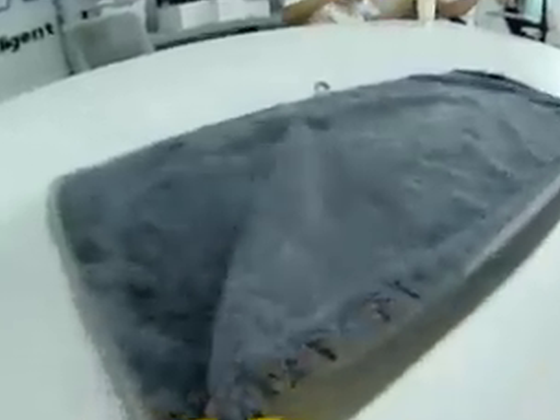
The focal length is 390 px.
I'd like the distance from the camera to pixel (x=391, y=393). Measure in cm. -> Pixel (x=391, y=393) lies at roughly 14.4 centimetres from the camera.
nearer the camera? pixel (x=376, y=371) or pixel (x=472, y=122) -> Of pixel (x=376, y=371) and pixel (x=472, y=122), the camera is closer to pixel (x=376, y=371).
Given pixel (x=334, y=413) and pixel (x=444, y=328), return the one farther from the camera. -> Comparing how far pixel (x=334, y=413) and pixel (x=444, y=328) are from the camera, the farther is pixel (x=444, y=328).
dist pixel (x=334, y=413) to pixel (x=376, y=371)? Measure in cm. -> Taking depth into account, pixel (x=334, y=413) and pixel (x=376, y=371) are 2.6 centimetres apart.
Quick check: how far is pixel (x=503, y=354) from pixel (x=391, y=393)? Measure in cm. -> A string stretched from pixel (x=503, y=354) to pixel (x=391, y=393) would measure 6.3 centimetres.
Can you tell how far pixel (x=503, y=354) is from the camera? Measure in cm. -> From the lens, pixel (x=503, y=354) is about 15.3 centimetres away.
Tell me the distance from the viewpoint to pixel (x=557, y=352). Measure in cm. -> Pixel (x=557, y=352) appears at a camera distance of 14.8 centimetres.
